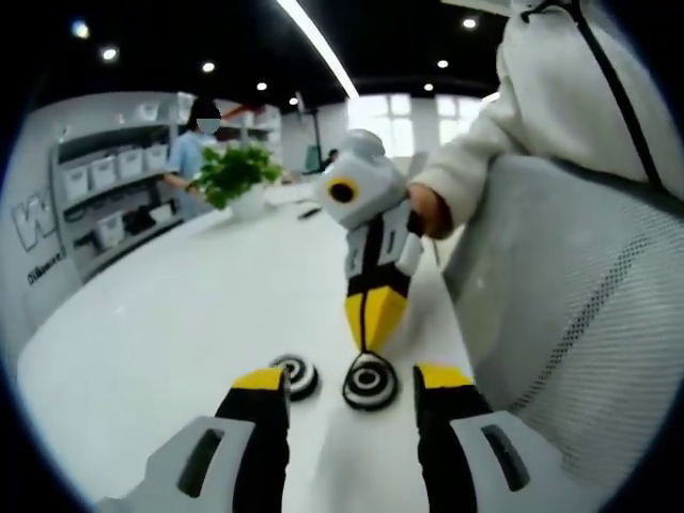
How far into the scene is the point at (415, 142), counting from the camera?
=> About 4.275 m.
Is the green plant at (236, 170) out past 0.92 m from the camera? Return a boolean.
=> False
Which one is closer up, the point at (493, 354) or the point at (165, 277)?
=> Closer: the point at (493, 354)
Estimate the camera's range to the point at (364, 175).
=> Roughly 0.189 m from the viewpoint.
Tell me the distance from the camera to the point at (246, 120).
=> 2.887 m.
